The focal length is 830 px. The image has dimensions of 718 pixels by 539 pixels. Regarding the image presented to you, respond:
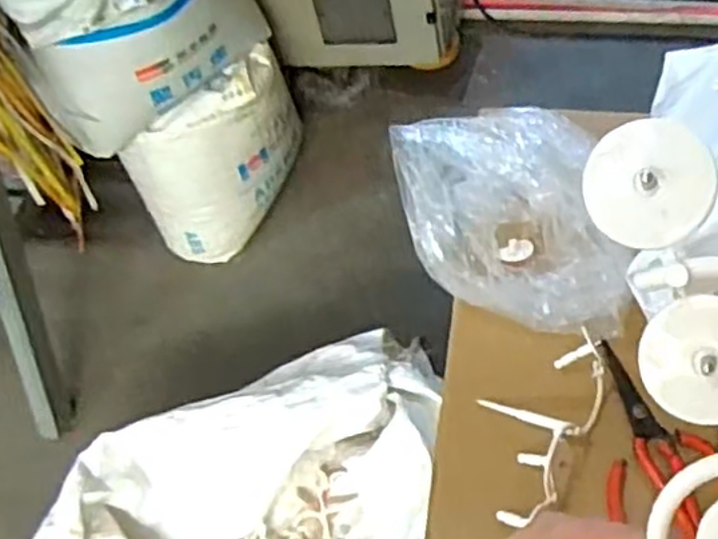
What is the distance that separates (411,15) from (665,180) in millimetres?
1355

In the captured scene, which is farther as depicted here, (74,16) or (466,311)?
(74,16)

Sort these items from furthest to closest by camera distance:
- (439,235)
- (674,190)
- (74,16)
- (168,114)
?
(168,114) > (74,16) > (439,235) > (674,190)

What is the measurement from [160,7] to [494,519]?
0.897 m

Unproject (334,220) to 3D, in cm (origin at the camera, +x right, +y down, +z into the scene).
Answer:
(-4.2, -9.9, 167.8)

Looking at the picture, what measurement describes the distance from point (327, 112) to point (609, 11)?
26.28 inches

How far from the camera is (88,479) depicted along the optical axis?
1.228m

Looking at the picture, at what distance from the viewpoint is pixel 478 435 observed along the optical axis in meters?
0.630

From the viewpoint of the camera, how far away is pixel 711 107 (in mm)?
668

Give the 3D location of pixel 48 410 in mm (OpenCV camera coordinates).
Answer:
(-483, 221, 1426)

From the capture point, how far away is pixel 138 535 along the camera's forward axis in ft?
4.067

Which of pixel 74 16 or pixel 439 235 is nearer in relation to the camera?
pixel 439 235

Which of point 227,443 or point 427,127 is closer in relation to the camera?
point 427,127

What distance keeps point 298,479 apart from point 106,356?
448mm

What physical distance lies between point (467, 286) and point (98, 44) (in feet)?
2.655

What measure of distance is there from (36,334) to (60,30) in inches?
18.16

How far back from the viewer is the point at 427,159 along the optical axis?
2.097ft

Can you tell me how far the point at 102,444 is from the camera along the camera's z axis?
123.6cm

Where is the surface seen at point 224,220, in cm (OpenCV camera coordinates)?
(-22.8, -8.9, 152.0)

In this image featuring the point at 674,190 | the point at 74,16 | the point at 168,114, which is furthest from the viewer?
the point at 168,114

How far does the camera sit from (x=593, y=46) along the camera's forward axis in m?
1.738

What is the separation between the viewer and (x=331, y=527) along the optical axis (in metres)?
1.320

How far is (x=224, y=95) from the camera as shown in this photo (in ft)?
4.507
